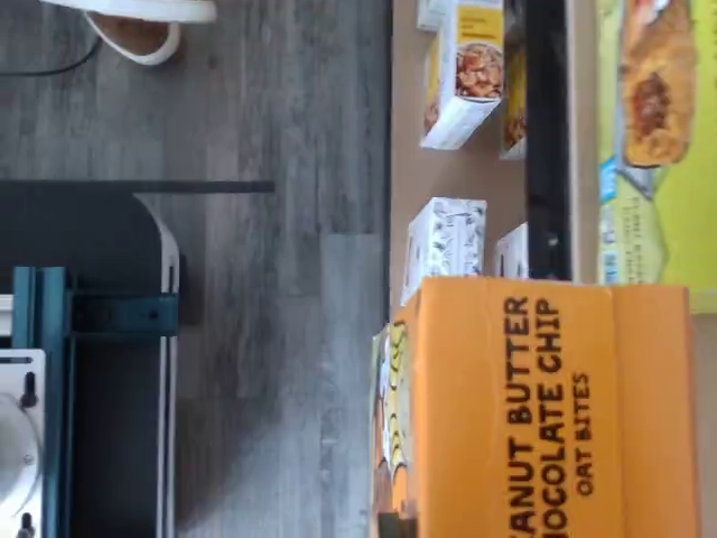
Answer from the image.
1. What's the depth of point (x=53, y=222) in this frame?
approx. 67.8 centimeters
2. Which one's further back, point (x=577, y=57) or point (x=287, y=234)?
point (x=287, y=234)
3. Distance from point (x=63, y=56) to point (x=53, y=222)?
approx. 48.9 centimeters
